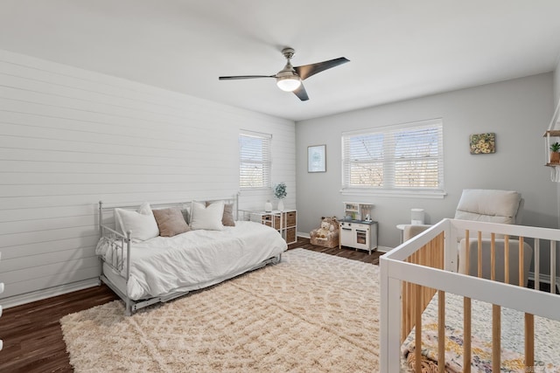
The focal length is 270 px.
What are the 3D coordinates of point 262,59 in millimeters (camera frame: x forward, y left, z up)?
(2930, 185, 1378)

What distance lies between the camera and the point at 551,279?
191 cm

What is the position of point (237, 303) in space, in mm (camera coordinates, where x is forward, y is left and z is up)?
(2771, 436, -1205)

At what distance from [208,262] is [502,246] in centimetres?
299

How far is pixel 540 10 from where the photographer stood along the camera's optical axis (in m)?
2.13

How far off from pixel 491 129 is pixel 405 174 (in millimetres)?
1285

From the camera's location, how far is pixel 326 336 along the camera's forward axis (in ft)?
7.17

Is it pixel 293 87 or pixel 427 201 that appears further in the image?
pixel 427 201

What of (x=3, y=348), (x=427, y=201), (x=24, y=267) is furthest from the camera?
(x=427, y=201)

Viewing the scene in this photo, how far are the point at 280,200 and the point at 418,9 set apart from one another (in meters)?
3.74

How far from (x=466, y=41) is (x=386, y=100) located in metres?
1.88

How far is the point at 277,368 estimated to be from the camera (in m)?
1.84

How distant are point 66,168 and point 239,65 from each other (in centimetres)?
229

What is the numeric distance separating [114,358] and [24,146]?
2.40 meters

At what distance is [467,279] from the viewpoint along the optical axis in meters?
1.00

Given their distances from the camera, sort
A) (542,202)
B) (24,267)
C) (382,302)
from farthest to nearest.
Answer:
(542,202) > (24,267) > (382,302)

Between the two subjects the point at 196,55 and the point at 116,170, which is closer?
the point at 196,55

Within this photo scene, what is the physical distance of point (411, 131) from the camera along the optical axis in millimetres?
4469

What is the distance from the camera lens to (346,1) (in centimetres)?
202

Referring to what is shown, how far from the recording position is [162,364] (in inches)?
73.8

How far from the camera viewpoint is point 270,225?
16.2 feet

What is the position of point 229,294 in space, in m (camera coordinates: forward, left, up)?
(2.98, 0.56, -1.20)
